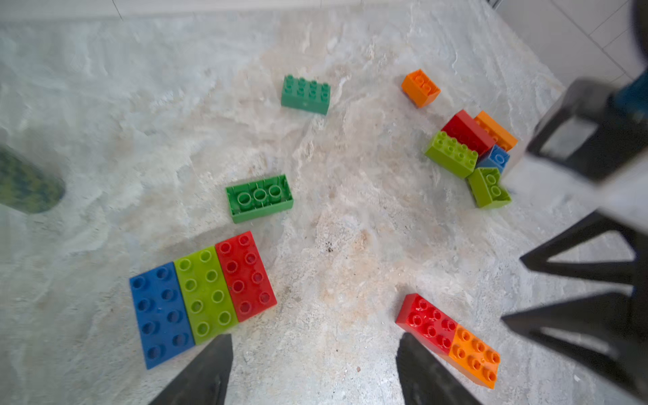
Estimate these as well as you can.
Looking at the gripper, is the upturned green brick seen at [259, 197] off to its left or its right? Use a full sentence.
With the gripper as reference, the upturned green brick seen at [259, 197] sits to the left.

tcp to the blue-lime-red slab seen at [203, 297] along the approach axis, how far
Use a full sentence.
The approach depth from the fingertips to the blue-lime-red slab seen at [203, 297] is about 6.4 cm.

Check: the blue-lime-red slab seen at [203, 297] lies to the left of the end effector?
yes

How much further along its pointing direction must the tool tip go to reach the level of the upturned green brick seen at [259, 197]? Use a full sentence.
Along where the gripper points, the separation between its tips and the upturned green brick seen at [259, 197] is 15.8 cm.

